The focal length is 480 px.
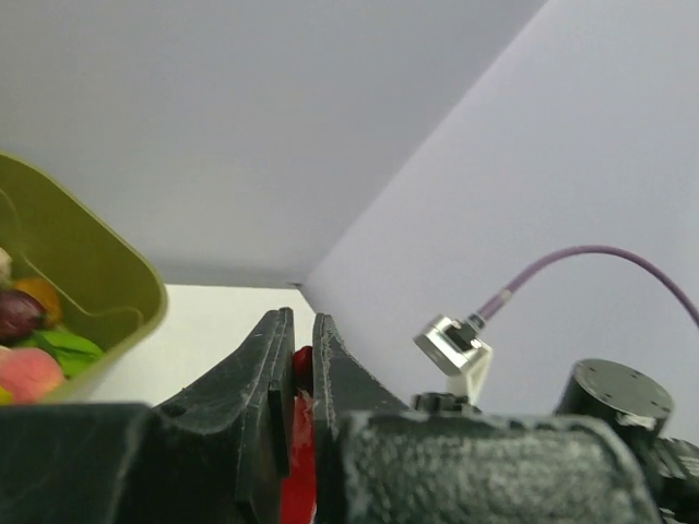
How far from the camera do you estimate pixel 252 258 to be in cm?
91.0

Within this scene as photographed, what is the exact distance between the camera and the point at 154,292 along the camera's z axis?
489mm

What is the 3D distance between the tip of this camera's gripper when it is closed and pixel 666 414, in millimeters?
255

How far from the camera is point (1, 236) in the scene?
52.2 centimetres

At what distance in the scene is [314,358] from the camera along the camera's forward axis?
10.2 centimetres

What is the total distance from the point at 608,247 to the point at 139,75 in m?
0.69

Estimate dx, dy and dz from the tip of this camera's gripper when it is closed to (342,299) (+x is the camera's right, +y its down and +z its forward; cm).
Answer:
(-0.3, 6.4, 88.4)

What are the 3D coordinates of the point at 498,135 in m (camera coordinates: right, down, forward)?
(0.265, -0.225, 0.867)

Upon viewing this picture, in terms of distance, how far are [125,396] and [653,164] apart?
0.81 m

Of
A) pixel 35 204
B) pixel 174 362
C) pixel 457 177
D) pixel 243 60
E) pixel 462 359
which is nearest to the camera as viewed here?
pixel 462 359

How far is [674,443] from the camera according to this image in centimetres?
33.8

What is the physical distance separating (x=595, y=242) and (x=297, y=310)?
0.55 m

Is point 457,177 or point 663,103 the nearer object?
point 663,103

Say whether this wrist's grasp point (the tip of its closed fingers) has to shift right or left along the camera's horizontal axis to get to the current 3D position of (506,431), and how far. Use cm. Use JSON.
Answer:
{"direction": "right", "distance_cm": 2.5}

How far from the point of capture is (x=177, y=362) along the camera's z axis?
654mm

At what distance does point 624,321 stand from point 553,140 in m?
0.31

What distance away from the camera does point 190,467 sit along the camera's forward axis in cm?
4.2

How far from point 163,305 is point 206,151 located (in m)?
0.27

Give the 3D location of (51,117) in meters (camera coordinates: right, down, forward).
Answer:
(-0.325, -0.158, 0.494)

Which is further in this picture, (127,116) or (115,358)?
(127,116)

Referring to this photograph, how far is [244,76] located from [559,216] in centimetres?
54.3

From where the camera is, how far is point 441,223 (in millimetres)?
916

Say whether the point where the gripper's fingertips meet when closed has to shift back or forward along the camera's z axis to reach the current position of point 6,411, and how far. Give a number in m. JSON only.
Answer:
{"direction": "back", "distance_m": 0.117}

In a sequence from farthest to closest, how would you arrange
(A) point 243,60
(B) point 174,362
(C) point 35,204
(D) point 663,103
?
(D) point 663,103 → (B) point 174,362 → (A) point 243,60 → (C) point 35,204

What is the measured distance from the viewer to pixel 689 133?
0.70 metres

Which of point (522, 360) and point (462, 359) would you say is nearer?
point (462, 359)

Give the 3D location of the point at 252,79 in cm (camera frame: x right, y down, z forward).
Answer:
(-12.6, -23.7, 60.9)
